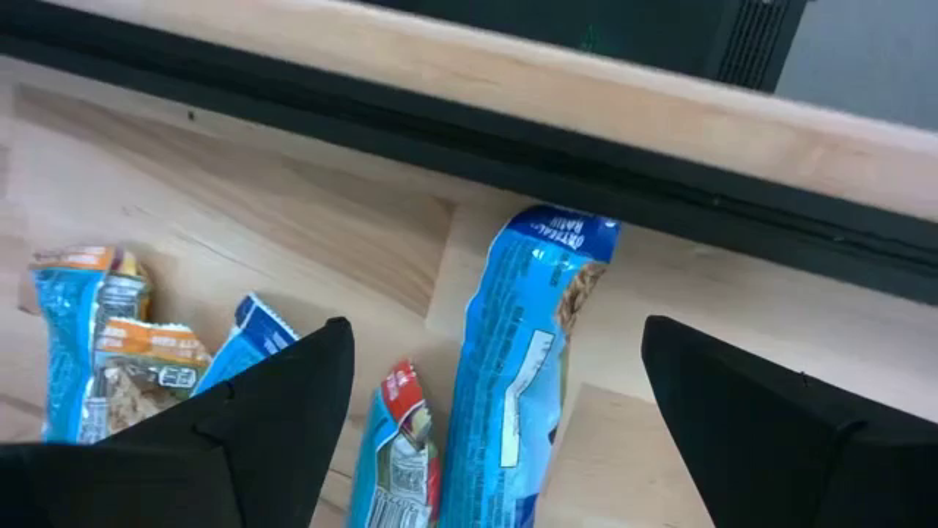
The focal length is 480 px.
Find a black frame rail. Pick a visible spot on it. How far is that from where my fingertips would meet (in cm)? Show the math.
Where the fingertips would meet: at (512, 342), depth: about 10.9 cm
Black frame rail: at (868, 247), depth: about 12.2 cm
Ahead = object depth - fingertip depth = 12.2 - 10.9 = 1.3 cm
Right of the fingertips: about 9.3 cm
Down from the fingertips: about -2.2 cm
Distance = sqrt(ahead^2 + right^2 + down^2) = sqrt(1.3^2 + 9.3^2 + (-2.2)^2) = 9.6 cm
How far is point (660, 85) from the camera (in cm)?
13.1
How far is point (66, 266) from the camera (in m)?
0.166
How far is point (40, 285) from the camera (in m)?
0.166
